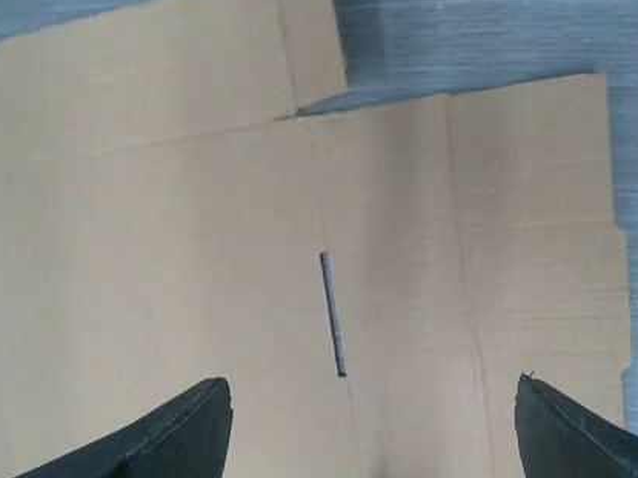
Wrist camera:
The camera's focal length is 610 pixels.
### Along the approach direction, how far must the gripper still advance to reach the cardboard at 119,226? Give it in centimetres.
The cardboard at 119,226: 14.4 centimeters.

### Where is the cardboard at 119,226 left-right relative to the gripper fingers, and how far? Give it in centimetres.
Best guess: 12.6 centimeters to the left.

